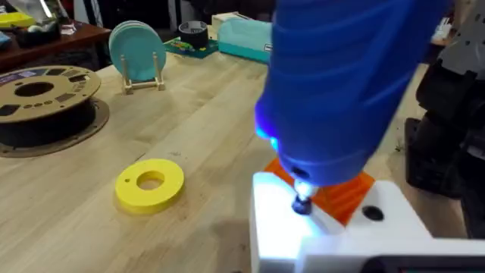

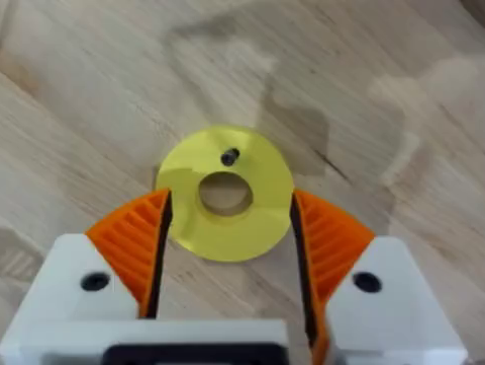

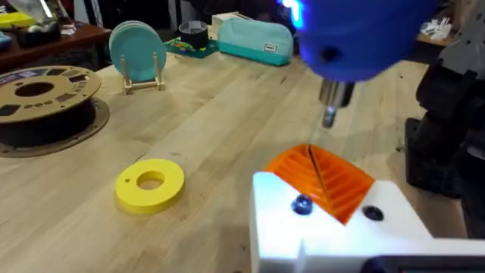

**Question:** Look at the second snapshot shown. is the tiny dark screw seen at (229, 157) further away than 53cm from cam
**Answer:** Nope

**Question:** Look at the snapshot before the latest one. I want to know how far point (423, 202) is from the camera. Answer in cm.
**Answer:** 24.5cm

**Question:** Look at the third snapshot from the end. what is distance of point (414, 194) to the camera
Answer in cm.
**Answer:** 39.3cm

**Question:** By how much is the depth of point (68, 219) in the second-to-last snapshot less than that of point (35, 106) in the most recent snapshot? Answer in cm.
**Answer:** 14.8cm

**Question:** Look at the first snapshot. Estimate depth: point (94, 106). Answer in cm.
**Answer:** 53.7cm

